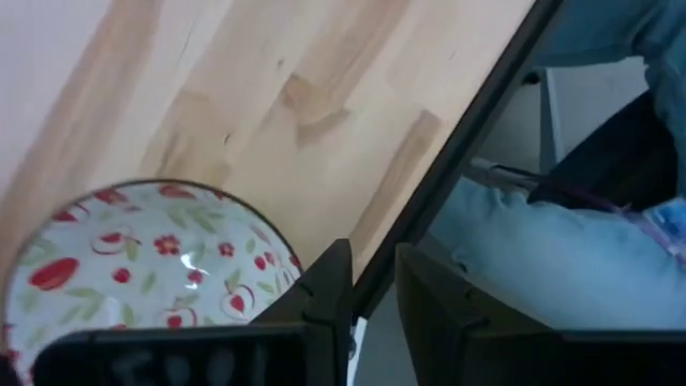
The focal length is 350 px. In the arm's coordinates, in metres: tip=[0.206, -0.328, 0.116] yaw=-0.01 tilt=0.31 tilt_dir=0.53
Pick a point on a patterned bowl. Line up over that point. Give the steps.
Patterned bowl: at (158, 255)
Going straight down, the gripper lands at: (316, 196)
Gap right in the image ≈ -0.090 m
Gap up in the image ≈ -0.028 m
Image right, in the arm's axes = (cos(yaw), sin(yaw)) = (cos(-0.01), sin(-0.01)) = (1.000, -0.010)
Image up, in the arm's axes = (-sin(yaw), cos(yaw)) = (0.010, 1.000)
Move = gap right × image right + gap up × image up = -0.090 × (1.000, -0.010) + (-0.028) × (0.010, 1.000) = (-0.090, -0.027) m
New position = tip + move = (0.206, -0.328) + (-0.090, -0.027) = (0.116, -0.355) m
Length of the move = √((-0.090)² + (-0.027)²) = 0.094 m
Lined up to begin with (within 0.02 m)? 0.094 ≥ 0.02, so no
